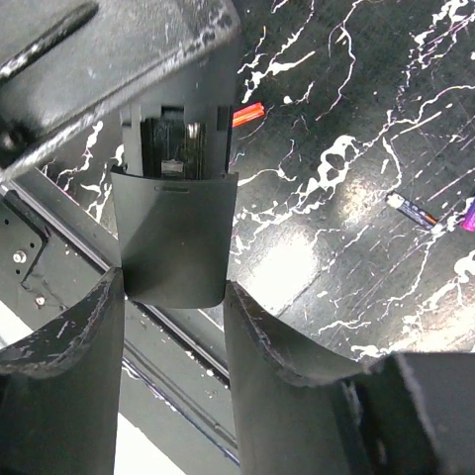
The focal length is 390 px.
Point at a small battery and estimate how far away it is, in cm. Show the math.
Location: (395, 200)
Endpoints: (388, 196), (434, 225)
Apparent size = √((434 − 388)² + (225 − 196)²) = 54 px
True size ≈ 3.9 cm
Distance from the camera = focal length × true size ÷ apparent size = 390 × 3.9 ÷ 54 = 28.2 cm
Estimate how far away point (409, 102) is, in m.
0.281
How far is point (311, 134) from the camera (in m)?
0.308
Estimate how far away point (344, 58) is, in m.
0.289
